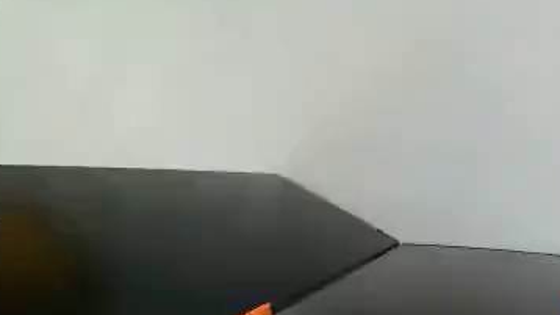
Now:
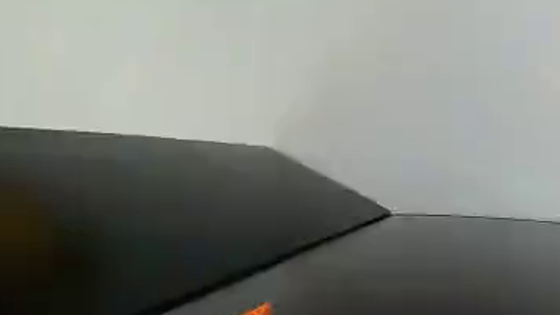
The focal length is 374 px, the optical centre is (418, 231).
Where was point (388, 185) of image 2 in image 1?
[395, 216]
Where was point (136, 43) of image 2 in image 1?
[153, 69]
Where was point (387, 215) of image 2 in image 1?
[394, 245]
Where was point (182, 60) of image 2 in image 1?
[197, 88]
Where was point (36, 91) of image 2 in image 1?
[52, 112]
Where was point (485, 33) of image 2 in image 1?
[494, 72]
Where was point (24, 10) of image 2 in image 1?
[44, 33]
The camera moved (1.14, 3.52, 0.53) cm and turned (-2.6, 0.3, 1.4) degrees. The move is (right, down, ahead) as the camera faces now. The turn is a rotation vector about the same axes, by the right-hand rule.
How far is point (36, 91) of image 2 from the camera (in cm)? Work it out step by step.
In image 1: (52, 112)
Lens distortion: too large to triangulate
Depth: about 117.3 cm
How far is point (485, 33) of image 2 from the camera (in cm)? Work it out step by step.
In image 1: (494, 72)
Lens distortion: small
Corrected for the turn = (494, 72) rotated by (2.6, -0.3, -1.4) degrees = (489, 50)
Parallax in y = 50 - 33 = 17 px
Pixels from centre = 50 - 231 = -181 px
Depth = (focal length * move down - pixels from centre * move ahead) / parallax = (374 * 3.52 - (-181) * 0.53) / 17 = (1316.48 - (-95.93)) / 17 = 1412.41 / 17 = 83.1 cm
